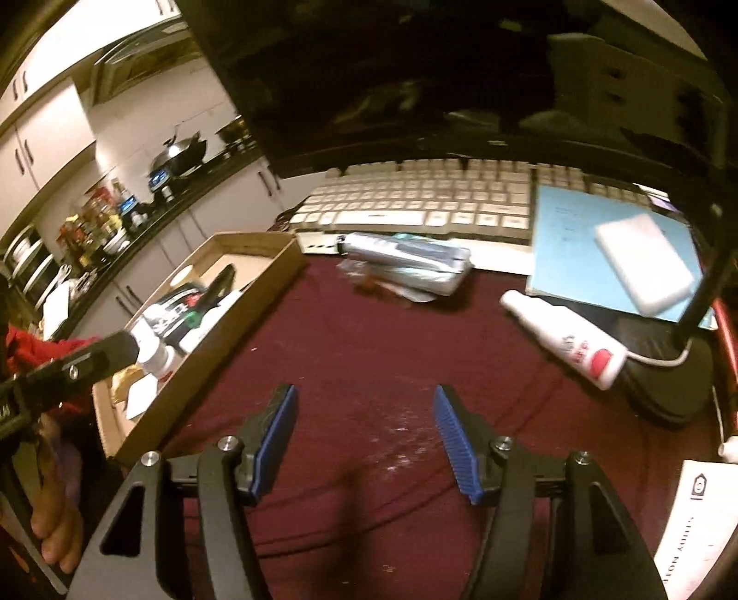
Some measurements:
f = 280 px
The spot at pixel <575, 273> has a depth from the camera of 6.4 inches.
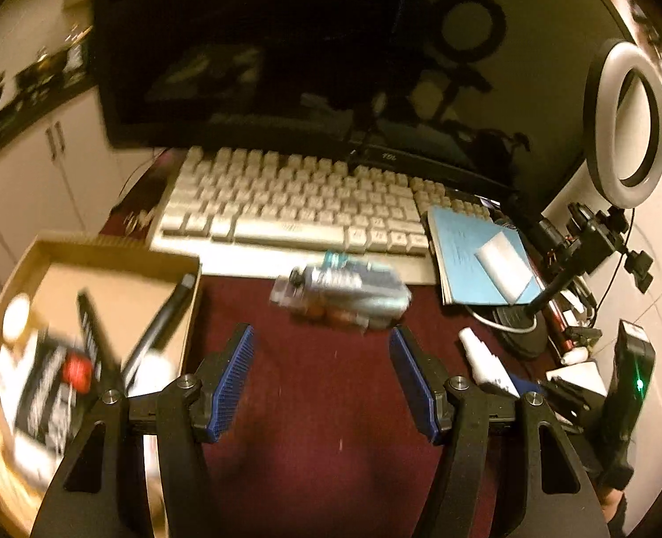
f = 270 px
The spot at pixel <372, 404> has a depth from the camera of 7.5 inches.
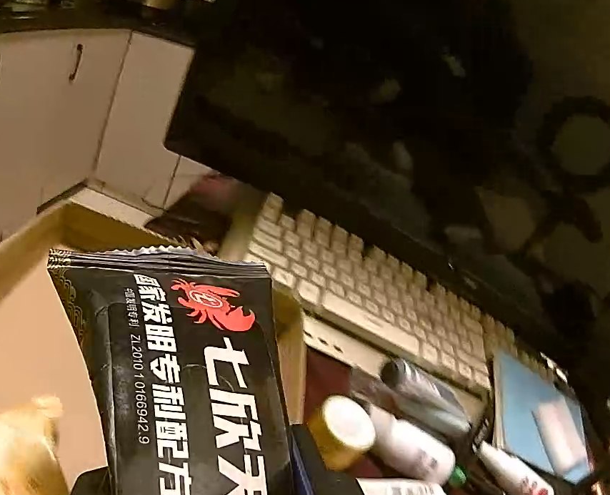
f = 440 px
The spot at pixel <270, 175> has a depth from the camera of 17.4 inches.
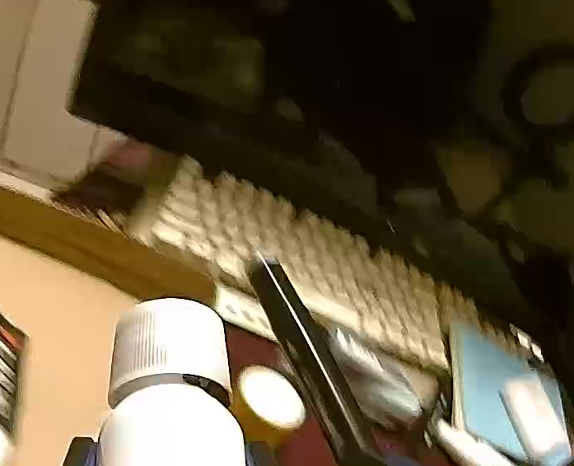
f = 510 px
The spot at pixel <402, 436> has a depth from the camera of 14.2 inches.
